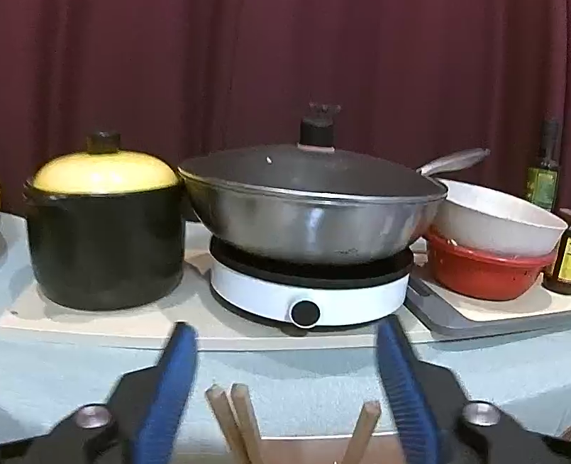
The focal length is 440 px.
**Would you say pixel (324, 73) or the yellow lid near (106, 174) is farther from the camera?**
Pixel (324, 73)

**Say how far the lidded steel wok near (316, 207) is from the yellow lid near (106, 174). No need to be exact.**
24 cm

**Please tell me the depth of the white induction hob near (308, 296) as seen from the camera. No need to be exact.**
44 cm

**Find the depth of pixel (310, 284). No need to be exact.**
44 cm

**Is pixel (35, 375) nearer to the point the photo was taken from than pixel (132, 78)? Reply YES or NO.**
YES

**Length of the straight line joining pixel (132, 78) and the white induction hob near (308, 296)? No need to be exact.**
60 cm

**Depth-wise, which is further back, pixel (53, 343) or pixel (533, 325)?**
Pixel (533, 325)

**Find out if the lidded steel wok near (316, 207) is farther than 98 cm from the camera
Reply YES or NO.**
NO

